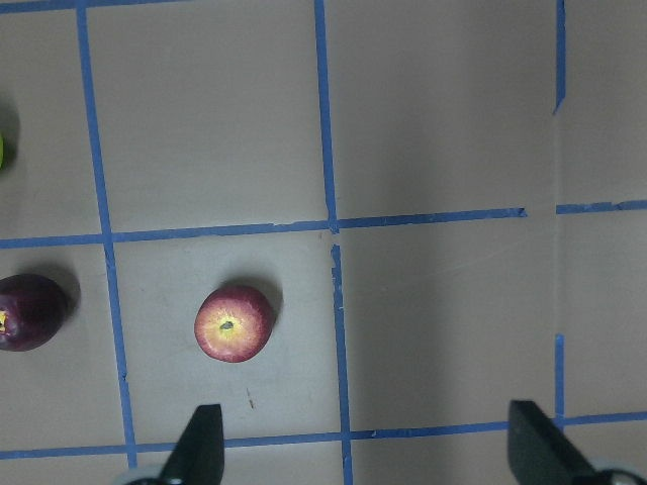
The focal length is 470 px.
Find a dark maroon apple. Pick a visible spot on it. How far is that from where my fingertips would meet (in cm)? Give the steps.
Where the fingertips would meet: at (362, 412), depth ~ 16.0 cm
Dark maroon apple: at (30, 310), depth ~ 45.0 cm
Forward = object depth - fingertip depth = 45.0 - 16.0 = 29.0 cm
Right of the fingertips ~ -29.7 cm
Down from the fingertips ~ 0.6 cm
Straight-line distance = sqrt(forward**2 + right**2 + down**2) = sqrt(29.0**2 + (-29.7)**2 + 0.6**2) = 41.5 cm
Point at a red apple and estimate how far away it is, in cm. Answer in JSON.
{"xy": [233, 323], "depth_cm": 44.9}
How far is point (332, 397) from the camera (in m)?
0.520
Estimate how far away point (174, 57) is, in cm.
47.6
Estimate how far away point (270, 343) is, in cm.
51.3
